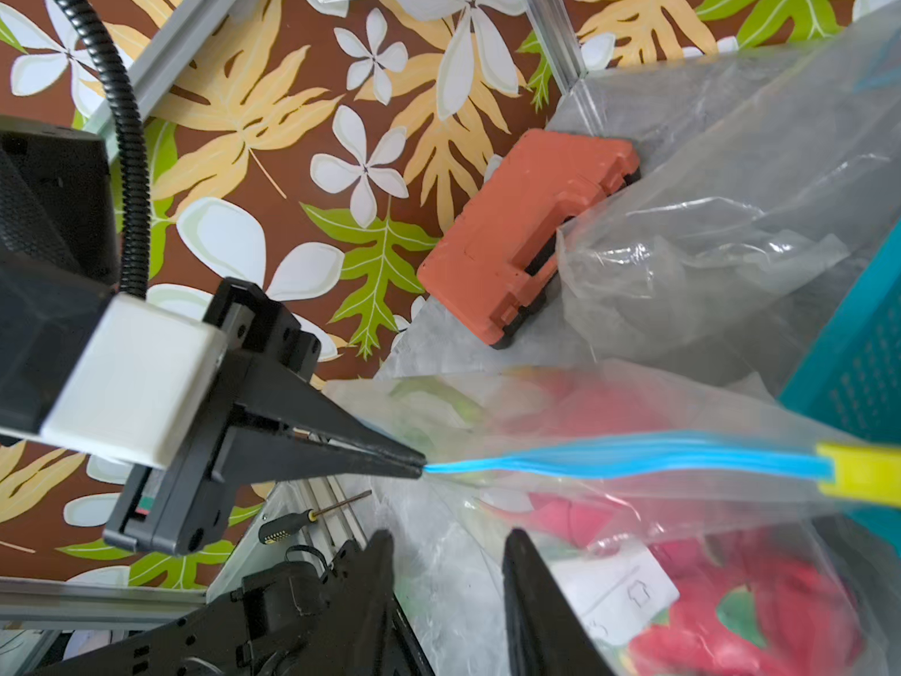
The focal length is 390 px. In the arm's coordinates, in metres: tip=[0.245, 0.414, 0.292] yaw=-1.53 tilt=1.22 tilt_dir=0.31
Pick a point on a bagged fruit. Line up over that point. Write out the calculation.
Bagged fruit: at (731, 619)
Going straight down, the gripper lands at: (623, 604)
Offset right in the picture ≈ 0.038 m
Offset up in the picture ≈ -0.005 m
Picture right, in the arm's axes = (cos(yaw), sin(yaw)) = (cos(-1.53), sin(-1.53)) = (0.041, -0.999)
Picture up, in the arm's axes = (-sin(yaw), cos(yaw)) = (0.999, 0.041)
Move = offset right × picture right + offset up × picture up = 0.038 × (0.041, -0.999) + (-0.005) × (0.999, 0.041) = (-0.003, -0.038) m
Target = tip + move = (0.245, 0.414) + (-0.003, -0.038) = (0.242, 0.376) m
Distance to move = √((-0.003)² + (-0.038)²) = 0.038 m
Lined up to begin with (within 0.02 m)? 0.038 ≥ 0.02, so no
